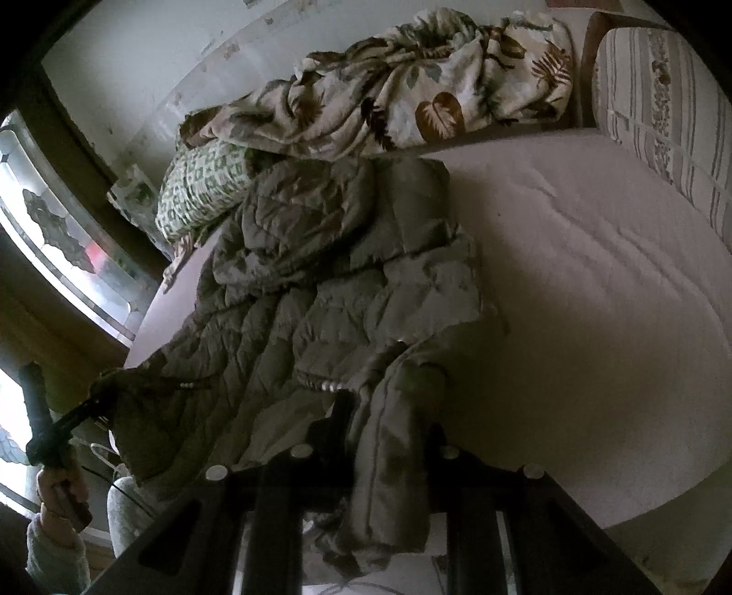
* **the surface at [504, 268] range from camera:** 294mm.
* **the surface at [491, 192] range from camera:** 379mm.
* **the surface at [218, 149] range from camera:** 569mm.
* **the surface at [363, 274] range from camera:** 338mm.
